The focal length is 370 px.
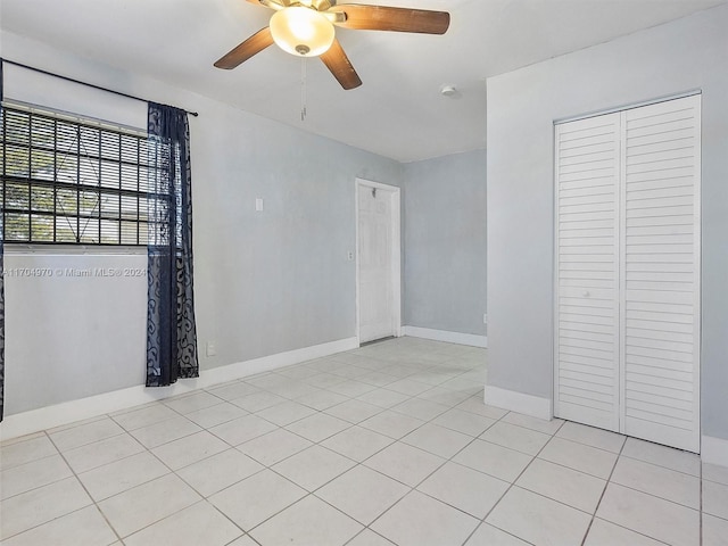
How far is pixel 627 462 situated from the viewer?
2080 mm

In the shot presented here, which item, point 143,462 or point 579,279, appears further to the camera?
point 579,279

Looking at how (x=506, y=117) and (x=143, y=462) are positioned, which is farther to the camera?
(x=506, y=117)

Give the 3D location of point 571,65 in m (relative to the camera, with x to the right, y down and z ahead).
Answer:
(1.40, -1.40, 2.52)

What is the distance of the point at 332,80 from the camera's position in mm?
2873

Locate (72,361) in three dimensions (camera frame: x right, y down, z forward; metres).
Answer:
(-2.01, 0.61, 2.58)

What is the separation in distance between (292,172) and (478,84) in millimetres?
2010

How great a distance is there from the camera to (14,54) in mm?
2326

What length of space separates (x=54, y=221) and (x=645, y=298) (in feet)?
12.7

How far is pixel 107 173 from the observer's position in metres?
2.73

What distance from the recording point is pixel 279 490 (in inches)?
71.6

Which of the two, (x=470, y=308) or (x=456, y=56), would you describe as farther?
(x=470, y=308)

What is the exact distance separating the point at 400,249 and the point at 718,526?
4334mm

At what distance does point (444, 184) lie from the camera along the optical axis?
5.18m

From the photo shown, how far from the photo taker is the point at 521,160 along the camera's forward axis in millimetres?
2742

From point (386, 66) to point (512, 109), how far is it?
0.98 m

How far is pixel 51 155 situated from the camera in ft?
8.15

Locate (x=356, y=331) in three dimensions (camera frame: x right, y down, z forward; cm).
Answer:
(-9, 75, 477)

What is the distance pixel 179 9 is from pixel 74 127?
46.7 inches

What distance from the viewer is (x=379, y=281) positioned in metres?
5.32

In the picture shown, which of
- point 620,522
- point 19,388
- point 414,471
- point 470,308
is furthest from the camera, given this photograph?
point 470,308

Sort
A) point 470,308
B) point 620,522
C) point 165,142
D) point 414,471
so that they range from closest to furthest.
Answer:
point 620,522 → point 414,471 → point 165,142 → point 470,308

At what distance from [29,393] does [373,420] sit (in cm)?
224
